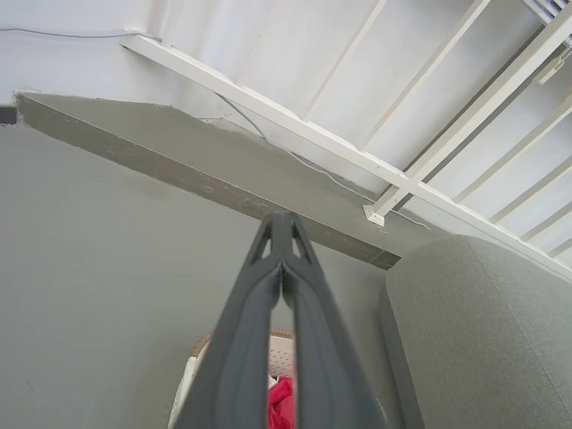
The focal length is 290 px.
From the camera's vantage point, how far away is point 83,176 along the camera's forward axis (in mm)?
602

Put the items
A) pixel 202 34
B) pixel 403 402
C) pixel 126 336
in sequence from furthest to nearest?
pixel 202 34 > pixel 403 402 > pixel 126 336

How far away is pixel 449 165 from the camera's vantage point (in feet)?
3.545

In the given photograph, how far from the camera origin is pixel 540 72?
76.5cm

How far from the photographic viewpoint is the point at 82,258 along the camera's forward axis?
493 mm

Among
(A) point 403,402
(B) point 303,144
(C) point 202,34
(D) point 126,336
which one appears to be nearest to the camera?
(D) point 126,336

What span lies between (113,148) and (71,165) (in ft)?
0.313

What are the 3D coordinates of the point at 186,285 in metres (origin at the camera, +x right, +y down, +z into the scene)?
(-0.197, 0.139, 0.567)

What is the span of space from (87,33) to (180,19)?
0.211m

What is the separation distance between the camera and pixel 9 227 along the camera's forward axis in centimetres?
45.7

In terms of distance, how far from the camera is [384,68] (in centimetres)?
90.7

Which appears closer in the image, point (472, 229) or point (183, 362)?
point (183, 362)

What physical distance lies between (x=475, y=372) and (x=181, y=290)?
520 mm

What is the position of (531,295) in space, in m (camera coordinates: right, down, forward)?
(0.436, 0.144, 0.526)

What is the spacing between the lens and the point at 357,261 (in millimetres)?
906

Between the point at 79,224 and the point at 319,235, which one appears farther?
the point at 319,235

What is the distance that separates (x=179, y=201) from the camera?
700mm

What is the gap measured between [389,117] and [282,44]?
386 millimetres

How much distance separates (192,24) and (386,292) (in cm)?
81.2

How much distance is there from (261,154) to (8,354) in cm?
73.0

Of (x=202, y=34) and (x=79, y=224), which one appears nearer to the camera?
(x=79, y=224)

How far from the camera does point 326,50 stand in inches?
34.08

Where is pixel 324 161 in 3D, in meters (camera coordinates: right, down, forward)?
(0.141, -0.198, 1.078)
